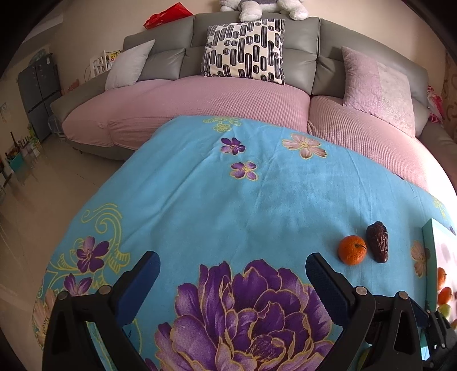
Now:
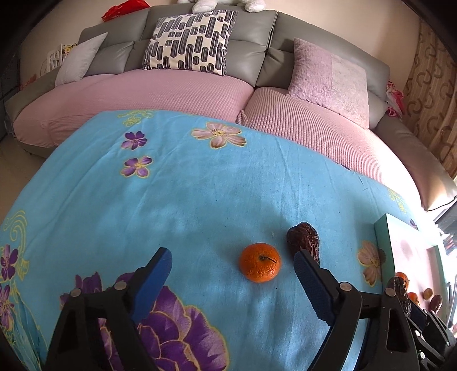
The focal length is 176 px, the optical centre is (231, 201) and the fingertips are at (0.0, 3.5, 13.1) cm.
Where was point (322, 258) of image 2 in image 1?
[388, 250]
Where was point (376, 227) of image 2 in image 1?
[424, 229]
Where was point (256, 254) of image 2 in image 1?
[352, 243]
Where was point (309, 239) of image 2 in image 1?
[383, 233]
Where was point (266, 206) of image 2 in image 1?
[350, 209]
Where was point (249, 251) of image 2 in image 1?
[346, 241]
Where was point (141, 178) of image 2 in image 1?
[251, 181]
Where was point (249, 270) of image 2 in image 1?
[348, 254]
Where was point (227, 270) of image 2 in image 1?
[330, 256]
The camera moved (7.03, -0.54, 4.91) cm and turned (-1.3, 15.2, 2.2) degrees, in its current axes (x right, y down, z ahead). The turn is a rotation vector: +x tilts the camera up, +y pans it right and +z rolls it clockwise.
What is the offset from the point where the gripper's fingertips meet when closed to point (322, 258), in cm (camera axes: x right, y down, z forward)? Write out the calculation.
In image 1: (388, 250)
Lens distortion: too large to triangulate
Estimated depth ≈ 17.1 cm
Right of the camera ≈ 10.2 cm
Down from the camera ≈ 6.4 cm
Offset = (right, down, depth) - fingertips = (10.2, 6.4, 17.1) - (0.0, 3.5, 13.1) = (10.2, 2.9, 4.0) cm
Would closing now pinch that exact spot? no
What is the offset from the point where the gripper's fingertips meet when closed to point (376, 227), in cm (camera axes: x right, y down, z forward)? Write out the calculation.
In image 1: (424, 229)
Lens distortion: too large to triangulate
Estimated depth ≈ 21.1 cm
Right of the camera ≈ 23.7 cm
Down from the camera ≈ 4.2 cm
Offset = (right, down, depth) - fingertips = (23.7, 4.2, 21.1) - (0.0, 3.5, 13.1) = (23.7, 0.7, 8.0) cm
Would closing now pinch that exact spot? no
